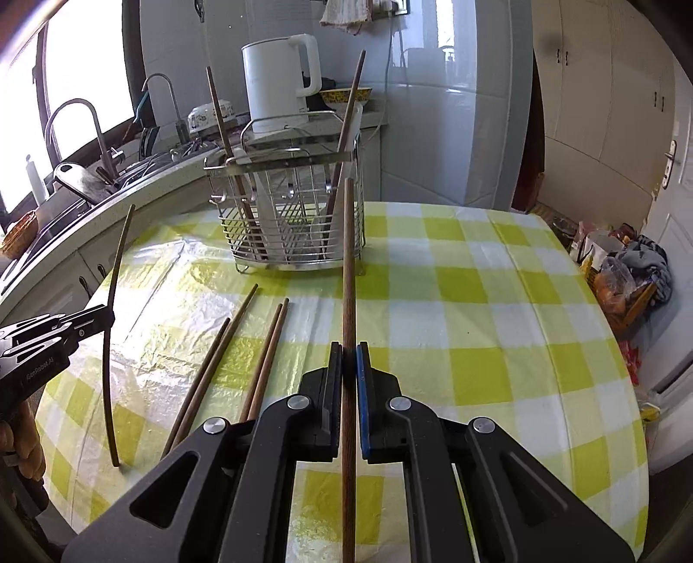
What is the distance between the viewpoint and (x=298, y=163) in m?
0.205

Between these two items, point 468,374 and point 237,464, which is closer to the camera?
point 237,464

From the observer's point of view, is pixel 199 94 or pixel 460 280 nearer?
pixel 460 280

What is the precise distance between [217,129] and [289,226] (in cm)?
59.2

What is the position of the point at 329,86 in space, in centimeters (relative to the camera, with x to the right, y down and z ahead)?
(-6.1, -65.8, 69.9)

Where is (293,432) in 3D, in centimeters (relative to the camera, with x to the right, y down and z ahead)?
(-1.6, 4.2, 6.7)

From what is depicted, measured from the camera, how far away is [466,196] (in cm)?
62.5

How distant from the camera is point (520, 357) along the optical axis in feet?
0.710

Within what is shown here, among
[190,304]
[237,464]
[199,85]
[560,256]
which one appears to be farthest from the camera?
[199,85]

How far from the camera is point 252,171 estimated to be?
210 millimetres

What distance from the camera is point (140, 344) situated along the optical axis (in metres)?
0.250

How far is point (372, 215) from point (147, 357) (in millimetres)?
371

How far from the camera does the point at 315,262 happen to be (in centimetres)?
28.6

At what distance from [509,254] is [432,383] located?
23.2cm

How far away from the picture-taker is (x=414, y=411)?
0.074 metres

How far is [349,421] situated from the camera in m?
0.111

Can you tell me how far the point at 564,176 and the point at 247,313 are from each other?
8.022ft
